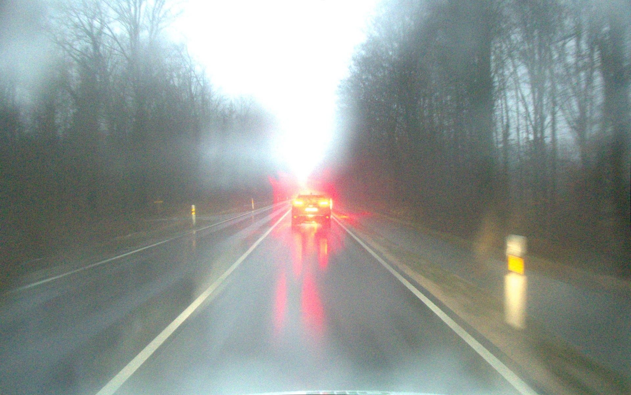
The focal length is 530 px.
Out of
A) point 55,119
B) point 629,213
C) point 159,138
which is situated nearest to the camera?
point 629,213

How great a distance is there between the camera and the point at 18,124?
26.1 meters

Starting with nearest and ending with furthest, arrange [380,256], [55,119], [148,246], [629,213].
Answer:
[380,256], [629,213], [148,246], [55,119]

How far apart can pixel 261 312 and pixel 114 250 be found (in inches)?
402

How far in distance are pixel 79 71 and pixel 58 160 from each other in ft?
36.3

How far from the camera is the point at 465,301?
26.1 feet

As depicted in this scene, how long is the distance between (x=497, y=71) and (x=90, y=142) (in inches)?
864

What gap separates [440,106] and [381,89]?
9596 mm

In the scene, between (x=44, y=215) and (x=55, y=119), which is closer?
(x=44, y=215)

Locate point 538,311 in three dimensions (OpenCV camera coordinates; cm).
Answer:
(318, 163, 776)

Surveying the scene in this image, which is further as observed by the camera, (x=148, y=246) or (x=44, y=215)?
(x=44, y=215)

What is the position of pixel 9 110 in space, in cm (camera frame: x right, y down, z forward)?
(-1251, -323, 2133)

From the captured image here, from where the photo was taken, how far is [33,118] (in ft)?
87.5

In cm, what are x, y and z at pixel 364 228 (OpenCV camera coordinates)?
(202, 149, 2410)

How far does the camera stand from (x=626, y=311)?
7796mm

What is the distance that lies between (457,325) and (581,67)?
36.6ft

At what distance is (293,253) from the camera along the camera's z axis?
73.5 feet

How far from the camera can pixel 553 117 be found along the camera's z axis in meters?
28.1

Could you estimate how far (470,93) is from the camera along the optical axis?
2280 centimetres

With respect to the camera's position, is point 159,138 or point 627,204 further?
point 159,138

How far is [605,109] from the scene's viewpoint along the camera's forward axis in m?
16.5

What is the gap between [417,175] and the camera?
38.2 metres

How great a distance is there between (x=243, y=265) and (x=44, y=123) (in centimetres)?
1948
